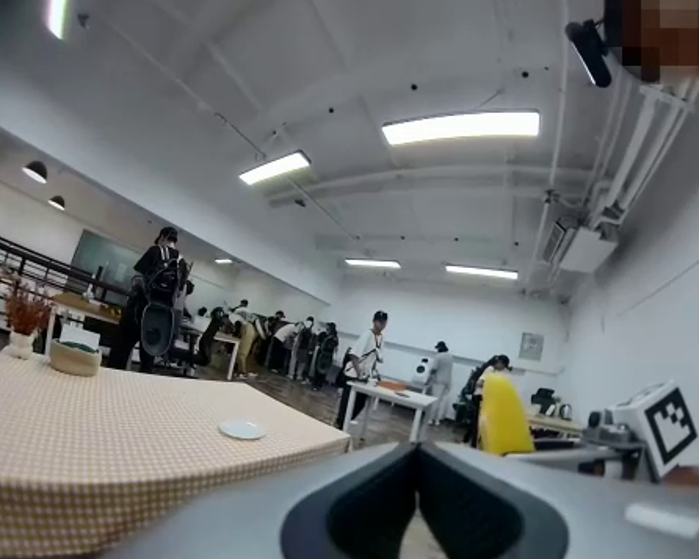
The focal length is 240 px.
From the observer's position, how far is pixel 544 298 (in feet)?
12.356

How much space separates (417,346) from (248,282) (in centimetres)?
530.1

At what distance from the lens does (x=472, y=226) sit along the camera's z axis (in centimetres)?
341.6

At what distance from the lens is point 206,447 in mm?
523

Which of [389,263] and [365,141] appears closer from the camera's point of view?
[365,141]

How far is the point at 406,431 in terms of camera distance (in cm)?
304.8

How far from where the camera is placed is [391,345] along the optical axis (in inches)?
196.92

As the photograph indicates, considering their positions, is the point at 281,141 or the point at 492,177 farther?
the point at 281,141

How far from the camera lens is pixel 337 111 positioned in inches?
105.61

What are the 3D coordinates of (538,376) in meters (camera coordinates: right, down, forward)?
(3.558, 1.784, 3.310)

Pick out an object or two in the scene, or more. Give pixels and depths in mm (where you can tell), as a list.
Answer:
- plate (242, 428): 698 mm
- cob (503, 415)

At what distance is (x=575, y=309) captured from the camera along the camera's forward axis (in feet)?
9.936

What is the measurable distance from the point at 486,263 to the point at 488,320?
3.864ft

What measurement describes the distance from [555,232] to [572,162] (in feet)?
2.748

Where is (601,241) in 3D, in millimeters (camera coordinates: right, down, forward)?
(2670, -570, 1708)

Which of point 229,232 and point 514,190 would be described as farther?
point 229,232

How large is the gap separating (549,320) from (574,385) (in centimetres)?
162.8

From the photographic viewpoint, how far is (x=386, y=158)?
3093mm
